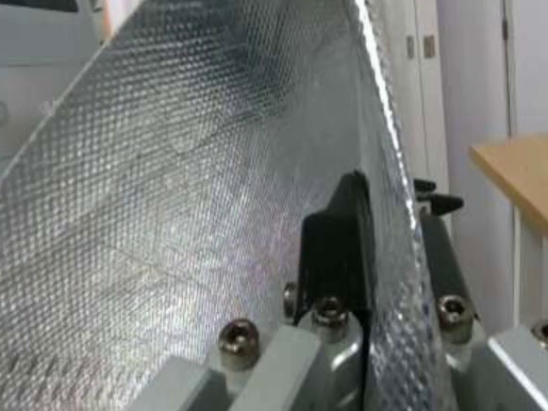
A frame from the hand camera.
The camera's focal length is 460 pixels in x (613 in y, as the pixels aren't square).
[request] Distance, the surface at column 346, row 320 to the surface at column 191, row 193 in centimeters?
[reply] 10
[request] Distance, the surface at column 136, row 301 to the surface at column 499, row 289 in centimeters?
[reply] 144
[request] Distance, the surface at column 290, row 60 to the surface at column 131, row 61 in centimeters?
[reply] 6
